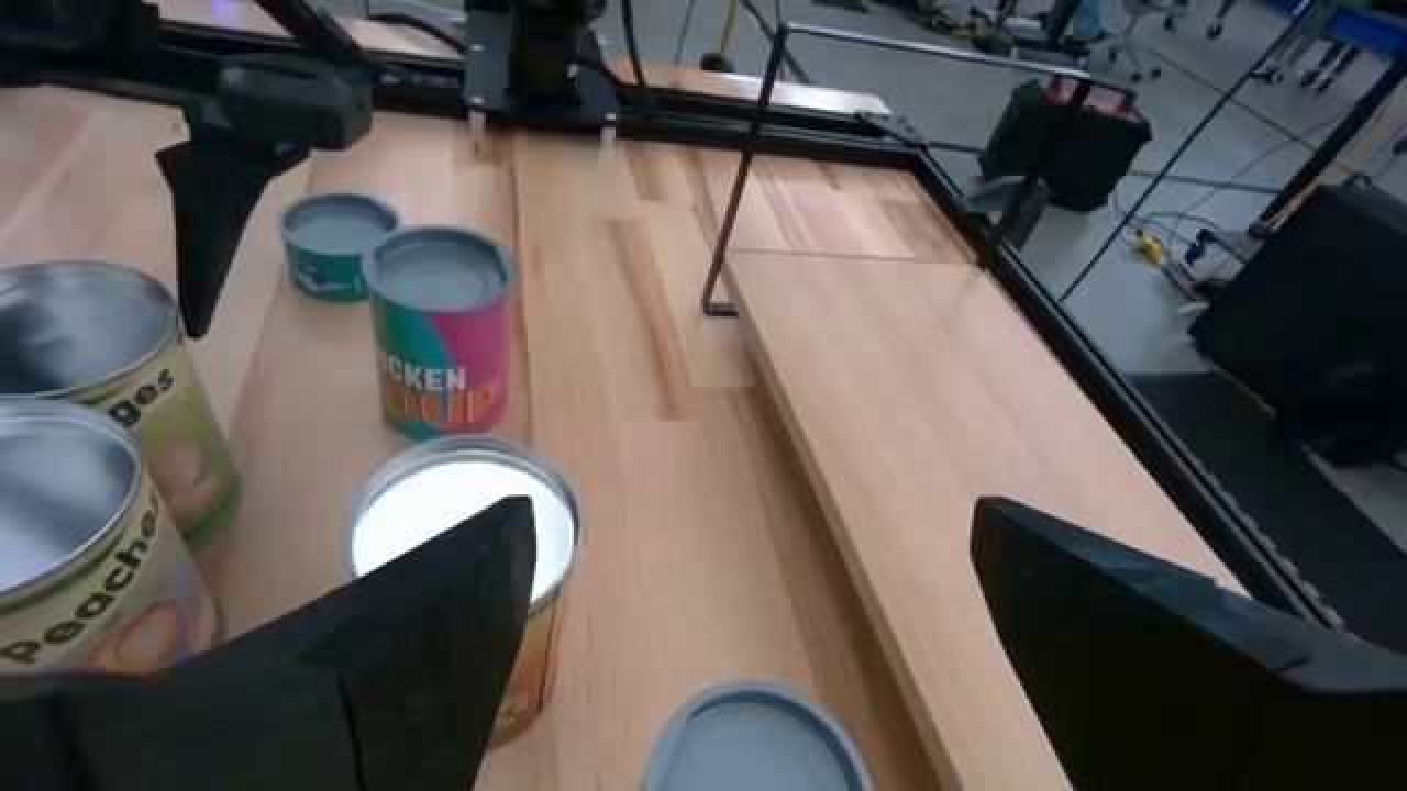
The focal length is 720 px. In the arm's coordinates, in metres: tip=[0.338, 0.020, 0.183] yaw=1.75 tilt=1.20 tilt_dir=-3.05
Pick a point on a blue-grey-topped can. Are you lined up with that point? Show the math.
Blue-grey-topped can: at (748, 748)
Where the gripper would land, going straight down: below the image
Gap right in the image ≈ 0.029 m
Gap up in the image ≈ 0.013 m
Image right, in the arm's axes = (cos(yaw), sin(yaw)) = (cos(1.75), sin(1.75)) = (-0.178, 0.984)
Image up, in the arm's axes = (-sin(yaw), cos(yaw)) = (-0.984, -0.178)
Move = gap right × image right + gap up × image up = 0.029 × (-0.178, 0.984) + 0.013 × (-0.984, -0.178) = (-0.018, 0.026) m
New position = tip + move = (0.338, 0.020) + (-0.018, 0.026) = (0.320, 0.046) m
Length of the move = √((-0.018)² + 0.026²) = 0.032 m
Lined up (within 0.02 m)? 0.032 ≥ 0.02, so no
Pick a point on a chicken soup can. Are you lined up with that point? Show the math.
Chicken soup can: at (440, 330)
Where the gripper would land, going straight down: below the image
Gap right in the image ≈ -0.099 m
Gap up in the image ≈ 0.177 m
Image right, in the arm's axes = (cos(yaw), sin(yaw)) = (cos(1.75), sin(1.75)) = (-0.178, 0.984)
Image up, in the arm's axes = (-sin(yaw), cos(yaw)) = (-0.984, -0.178)
Move = gap right × image right + gap up × image up = -0.099 × (-0.178, 0.984) + 0.177 × (-0.984, -0.178) = (-0.157, -0.129) m
New position = tip + move = (0.338, 0.020) + (-0.157, -0.129) = (0.181, -0.109) m
Length of the move = √((-0.157)² + (-0.129)²) = 0.203 m
Lined up (within 0.02 m)? 0.203 ≥ 0.02, so no
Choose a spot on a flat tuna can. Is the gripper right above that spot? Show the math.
Flat tuna can: at (341, 242)
Where the gripper would land, going straight down: below the image
Gap right in the image ≈ -0.183 m
Gap up in the image ≈ 0.287 m
Image right, in the arm's axes = (cos(yaw), sin(yaw)) = (cos(1.75), sin(1.75)) = (-0.178, 0.984)
Image up, in the arm's axes = (-sin(yaw), cos(yaw)) = (-0.984, -0.178)
Move = gap right × image right + gap up × image up = -0.183 × (-0.178, 0.984) + 0.287 × (-0.984, -0.178) = (-0.250, -0.231) m
New position = tip + move = (0.338, 0.020) + (-0.250, -0.231) = (0.088, -0.211) m
Length of the move = √((-0.250)² + (-0.231)²) = 0.340 m
Lined up (within 0.02 m)? 0.340 ≥ 0.02, so no
